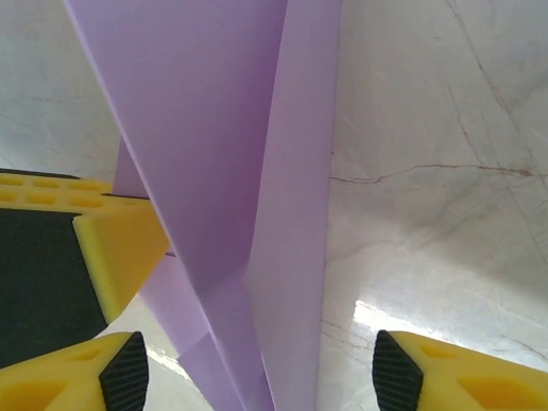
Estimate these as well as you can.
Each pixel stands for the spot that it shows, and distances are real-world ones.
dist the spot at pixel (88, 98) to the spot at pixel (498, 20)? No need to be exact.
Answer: 15 centimetres
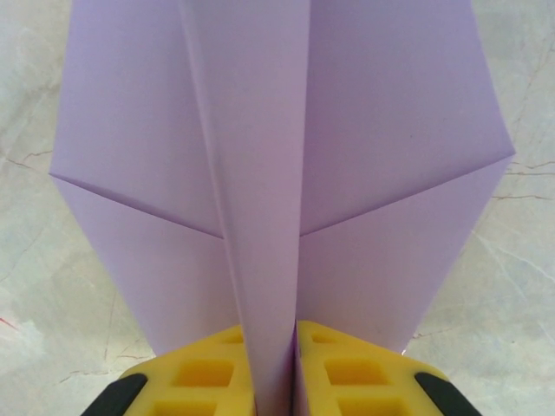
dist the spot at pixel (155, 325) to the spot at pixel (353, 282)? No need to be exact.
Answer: 6 centimetres
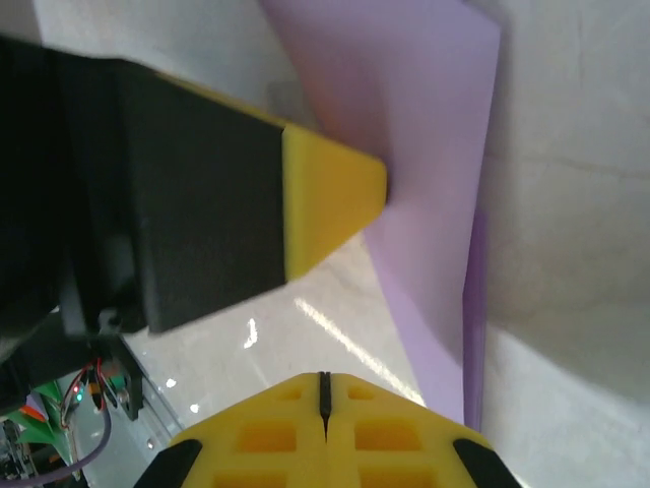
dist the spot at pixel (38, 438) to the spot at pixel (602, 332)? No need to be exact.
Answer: 92 centimetres
